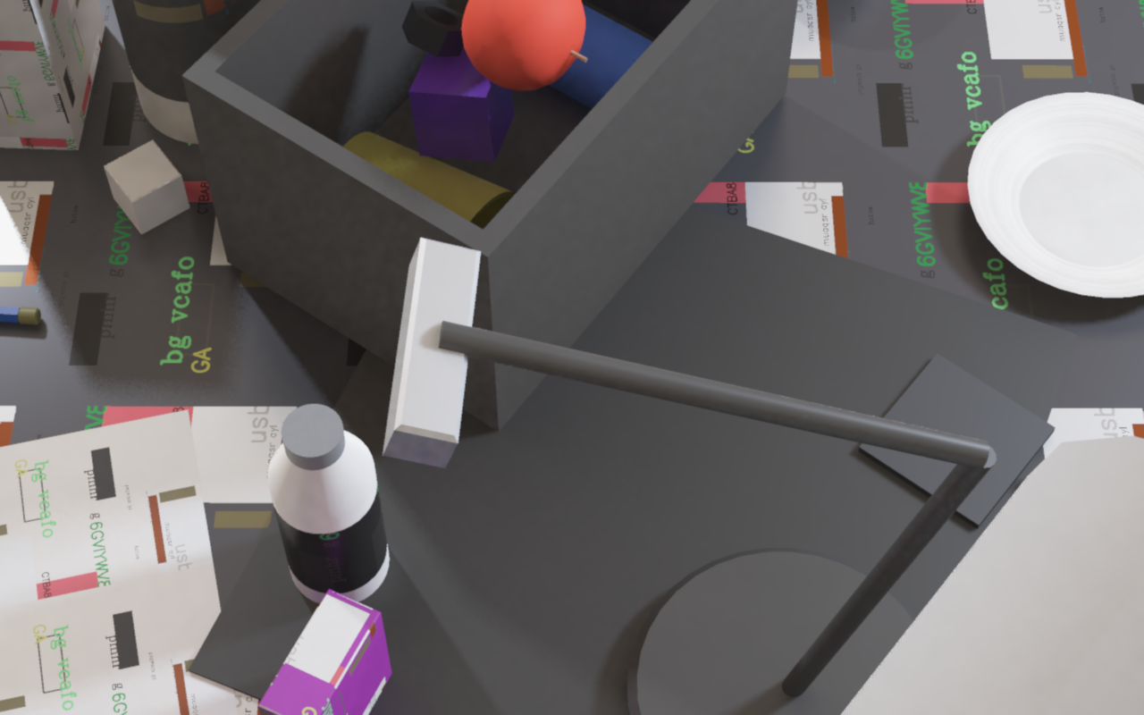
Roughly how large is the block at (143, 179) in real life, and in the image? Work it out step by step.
Physical size: about 4.5 cm
Edges: (129, 153), (166, 220)
Apparent size = sqrt((166 - 129)^2 + (220 - 153)^2) = 77 px
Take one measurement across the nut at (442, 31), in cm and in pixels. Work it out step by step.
Physical size: about 3.5 cm
Edges: (406, 14), (463, 42)
Apparent size = sqrt((463 - 406)^2 + (42 - 14)^2) = 64 px
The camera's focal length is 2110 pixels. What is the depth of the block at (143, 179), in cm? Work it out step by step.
Distance from the camera = focal length * physical size / apparent size = 2110 * 4.5 / 77 = 123.3 cm
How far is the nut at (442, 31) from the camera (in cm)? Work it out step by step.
Distance from the camera = focal length * physical size / apparent size = 2110 * 3.5 / 64 = 115.4 cm
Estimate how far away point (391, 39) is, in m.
1.256
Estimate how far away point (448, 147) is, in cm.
120.0
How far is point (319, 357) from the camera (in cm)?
121.7
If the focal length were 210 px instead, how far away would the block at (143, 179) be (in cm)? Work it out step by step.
Distance from the camera = focal length * physical size / apparent size = 210 * 4.5 / 77 = 12.3 cm
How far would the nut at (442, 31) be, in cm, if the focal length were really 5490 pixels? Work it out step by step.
Distance from the camera = focal length * physical size / apparent size = 5490 * 3.5 / 64 = 300.2 cm
